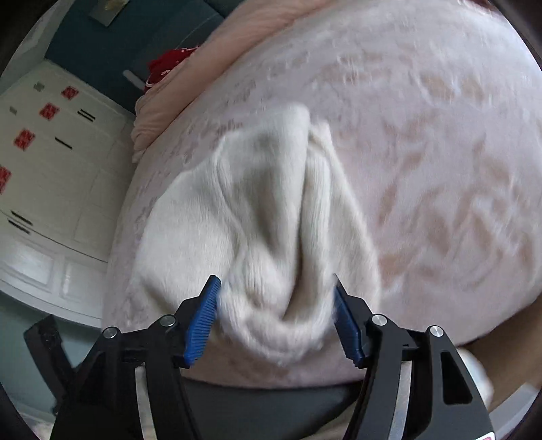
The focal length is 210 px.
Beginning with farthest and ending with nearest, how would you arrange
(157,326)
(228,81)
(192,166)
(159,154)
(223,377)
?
(159,154) > (228,81) > (192,166) > (223,377) > (157,326)

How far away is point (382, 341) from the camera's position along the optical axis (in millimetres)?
63

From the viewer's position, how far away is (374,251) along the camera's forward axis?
14.4 cm

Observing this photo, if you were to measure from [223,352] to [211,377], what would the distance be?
43mm

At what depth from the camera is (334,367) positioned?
0.423 ft

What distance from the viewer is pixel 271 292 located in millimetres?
123

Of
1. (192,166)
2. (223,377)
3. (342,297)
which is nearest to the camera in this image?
(342,297)

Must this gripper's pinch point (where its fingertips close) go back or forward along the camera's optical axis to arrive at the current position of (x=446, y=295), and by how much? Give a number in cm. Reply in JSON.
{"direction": "back", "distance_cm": 3.0}

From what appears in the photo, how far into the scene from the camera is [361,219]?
150 mm

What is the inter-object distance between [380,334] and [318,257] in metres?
0.068

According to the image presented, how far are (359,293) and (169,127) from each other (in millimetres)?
1046

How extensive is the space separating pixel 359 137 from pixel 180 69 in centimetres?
106.4

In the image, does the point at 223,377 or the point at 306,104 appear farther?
the point at 306,104

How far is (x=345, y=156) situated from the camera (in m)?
0.194

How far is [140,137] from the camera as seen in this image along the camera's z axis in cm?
93.2

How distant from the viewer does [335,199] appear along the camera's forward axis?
154 mm

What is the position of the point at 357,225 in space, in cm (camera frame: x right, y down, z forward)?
(6.3, -0.2, 14.6)

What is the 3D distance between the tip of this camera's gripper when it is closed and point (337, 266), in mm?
46

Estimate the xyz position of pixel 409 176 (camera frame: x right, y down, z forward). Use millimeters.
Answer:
(115, -43, 145)

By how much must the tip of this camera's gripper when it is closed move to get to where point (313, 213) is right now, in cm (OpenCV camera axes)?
(2.7, -4.6, 0.8)

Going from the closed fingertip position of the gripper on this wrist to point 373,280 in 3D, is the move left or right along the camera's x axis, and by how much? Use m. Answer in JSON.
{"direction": "right", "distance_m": 0.069}

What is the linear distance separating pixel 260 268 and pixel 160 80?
1.526 m

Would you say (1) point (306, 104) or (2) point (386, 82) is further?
(1) point (306, 104)

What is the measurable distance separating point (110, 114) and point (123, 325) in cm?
212.2

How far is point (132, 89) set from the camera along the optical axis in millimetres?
1394

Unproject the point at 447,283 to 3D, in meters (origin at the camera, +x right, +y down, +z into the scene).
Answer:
(0.119, 0.038, 0.102)

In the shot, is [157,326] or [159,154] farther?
[159,154]
